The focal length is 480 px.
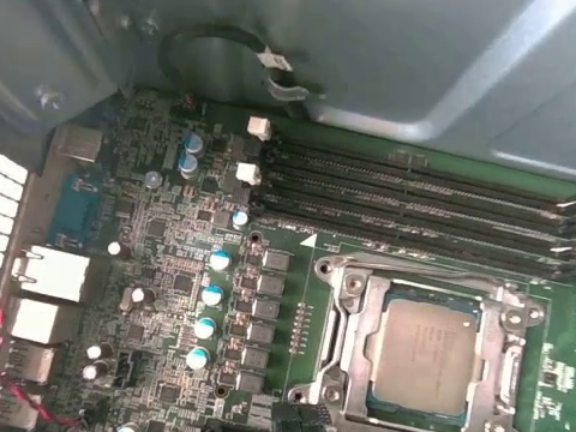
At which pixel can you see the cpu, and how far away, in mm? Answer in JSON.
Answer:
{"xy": [421, 351], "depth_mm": 198}

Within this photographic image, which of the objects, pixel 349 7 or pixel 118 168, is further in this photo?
pixel 118 168

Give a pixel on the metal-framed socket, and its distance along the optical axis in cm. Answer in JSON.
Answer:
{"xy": [343, 333], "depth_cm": 20.0}

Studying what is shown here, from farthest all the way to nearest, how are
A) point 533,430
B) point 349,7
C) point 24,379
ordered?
point 533,430
point 24,379
point 349,7

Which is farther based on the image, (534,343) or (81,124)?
(534,343)

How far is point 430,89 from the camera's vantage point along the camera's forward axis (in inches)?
7.28

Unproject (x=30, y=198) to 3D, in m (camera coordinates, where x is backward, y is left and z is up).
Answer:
(-0.173, 0.096, 0.007)

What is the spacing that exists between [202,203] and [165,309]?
0.162ft

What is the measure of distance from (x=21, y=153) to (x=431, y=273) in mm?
169

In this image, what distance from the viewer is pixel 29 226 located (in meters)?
0.175

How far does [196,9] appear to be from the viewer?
159mm

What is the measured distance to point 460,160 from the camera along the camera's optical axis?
22.4 centimetres

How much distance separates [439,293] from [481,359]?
1.27 inches

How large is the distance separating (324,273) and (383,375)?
0.162 feet

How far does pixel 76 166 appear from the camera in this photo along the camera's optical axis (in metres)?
0.198

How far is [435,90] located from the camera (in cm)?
18.5

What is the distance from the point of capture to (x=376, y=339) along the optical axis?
0.655 feet

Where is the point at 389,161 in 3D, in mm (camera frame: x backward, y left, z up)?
(-217, -46, 24)

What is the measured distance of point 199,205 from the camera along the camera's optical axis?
212mm
